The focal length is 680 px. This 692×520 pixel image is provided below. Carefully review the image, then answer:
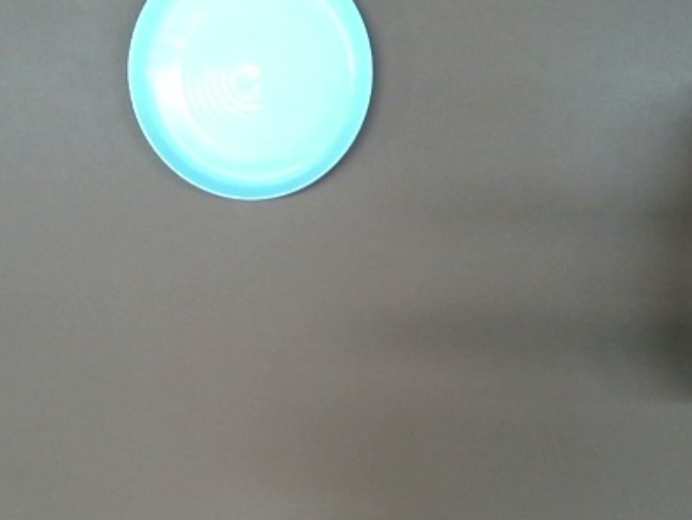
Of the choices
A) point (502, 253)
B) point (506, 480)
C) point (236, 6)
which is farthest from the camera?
point (506, 480)

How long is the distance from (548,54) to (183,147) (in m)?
0.29

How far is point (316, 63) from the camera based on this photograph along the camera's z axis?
52.8cm

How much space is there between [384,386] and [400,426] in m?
0.04

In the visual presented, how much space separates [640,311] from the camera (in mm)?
571

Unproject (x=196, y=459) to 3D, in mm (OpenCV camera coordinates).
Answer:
(-136, 181, 592)

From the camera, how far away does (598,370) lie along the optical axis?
58.0 centimetres

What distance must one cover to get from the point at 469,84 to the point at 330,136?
0.374 ft

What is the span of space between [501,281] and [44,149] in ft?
1.27

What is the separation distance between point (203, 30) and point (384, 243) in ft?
0.71

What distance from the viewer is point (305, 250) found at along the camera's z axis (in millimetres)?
559

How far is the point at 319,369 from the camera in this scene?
0.58m

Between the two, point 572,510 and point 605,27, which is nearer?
point 605,27

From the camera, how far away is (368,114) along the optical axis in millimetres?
540

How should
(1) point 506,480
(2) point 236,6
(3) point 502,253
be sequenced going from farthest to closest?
(1) point 506,480
(3) point 502,253
(2) point 236,6

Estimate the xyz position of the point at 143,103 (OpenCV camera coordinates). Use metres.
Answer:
(-0.157, -0.121, 0.524)

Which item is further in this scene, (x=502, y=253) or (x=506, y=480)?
(x=506, y=480)

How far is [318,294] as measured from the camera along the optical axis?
0.56 meters

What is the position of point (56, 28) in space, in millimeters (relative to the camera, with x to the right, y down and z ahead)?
(-227, -180, 525)

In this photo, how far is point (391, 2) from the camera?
1.727ft

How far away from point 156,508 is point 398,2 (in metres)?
0.48

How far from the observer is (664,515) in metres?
0.60
